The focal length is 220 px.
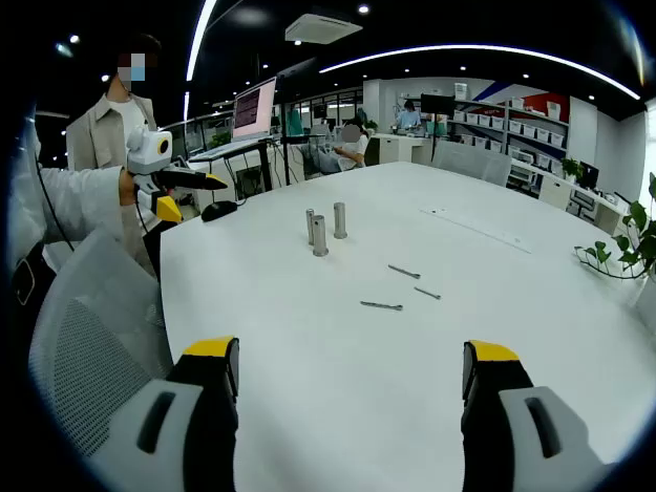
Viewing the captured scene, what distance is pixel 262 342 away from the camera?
220 millimetres

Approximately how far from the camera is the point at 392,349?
0.665 feet

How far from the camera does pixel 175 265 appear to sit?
359 mm

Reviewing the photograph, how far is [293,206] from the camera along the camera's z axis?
1.881ft

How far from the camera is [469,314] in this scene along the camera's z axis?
22.5 cm

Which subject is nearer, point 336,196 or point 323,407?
point 323,407

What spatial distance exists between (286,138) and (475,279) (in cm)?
187.7

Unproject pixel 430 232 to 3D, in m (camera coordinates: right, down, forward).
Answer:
(0.206, -0.028, 0.412)

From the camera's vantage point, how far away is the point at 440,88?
4018 mm

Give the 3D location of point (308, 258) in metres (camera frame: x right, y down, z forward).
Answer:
(-0.032, 0.020, 0.359)

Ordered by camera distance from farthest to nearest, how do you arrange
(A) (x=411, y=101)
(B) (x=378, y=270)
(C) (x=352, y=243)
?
1. (A) (x=411, y=101)
2. (C) (x=352, y=243)
3. (B) (x=378, y=270)

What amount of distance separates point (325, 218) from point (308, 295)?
24.3 centimetres

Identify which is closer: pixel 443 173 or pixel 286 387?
pixel 286 387

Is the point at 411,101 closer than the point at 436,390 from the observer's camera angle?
No

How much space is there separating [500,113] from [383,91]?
3224 mm

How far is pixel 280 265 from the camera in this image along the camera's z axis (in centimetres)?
34.6

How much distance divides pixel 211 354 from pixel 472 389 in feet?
0.317

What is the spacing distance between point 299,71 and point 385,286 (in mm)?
2046

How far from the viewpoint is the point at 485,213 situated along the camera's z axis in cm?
49.0

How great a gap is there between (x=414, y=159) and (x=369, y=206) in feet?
12.287

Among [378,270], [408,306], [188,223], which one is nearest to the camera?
[408,306]

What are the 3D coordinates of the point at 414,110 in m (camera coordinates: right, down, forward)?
(2.043, -3.312, 4.358)

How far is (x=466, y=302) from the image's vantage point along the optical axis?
0.243 metres
